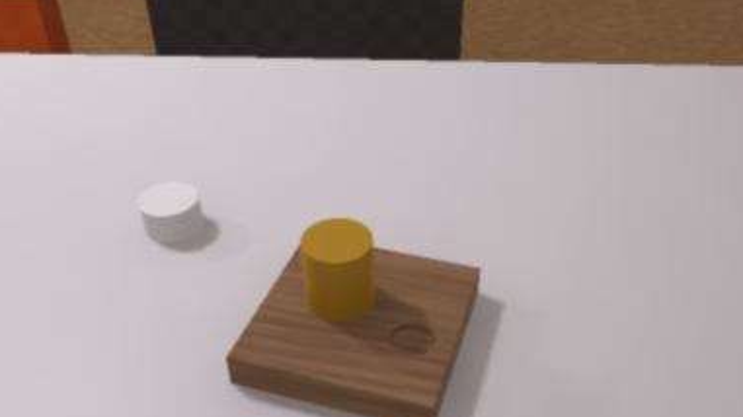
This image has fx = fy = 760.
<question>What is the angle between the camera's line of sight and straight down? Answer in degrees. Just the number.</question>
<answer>54</answer>
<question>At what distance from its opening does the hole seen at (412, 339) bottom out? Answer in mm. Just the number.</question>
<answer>3</answer>
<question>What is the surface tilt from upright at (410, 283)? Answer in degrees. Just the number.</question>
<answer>90</answer>
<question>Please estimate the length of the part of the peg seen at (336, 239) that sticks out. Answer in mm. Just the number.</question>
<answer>47</answer>
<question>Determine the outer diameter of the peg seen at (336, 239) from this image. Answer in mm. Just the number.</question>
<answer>43</answer>
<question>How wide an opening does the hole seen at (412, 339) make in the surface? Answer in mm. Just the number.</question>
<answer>27</answer>
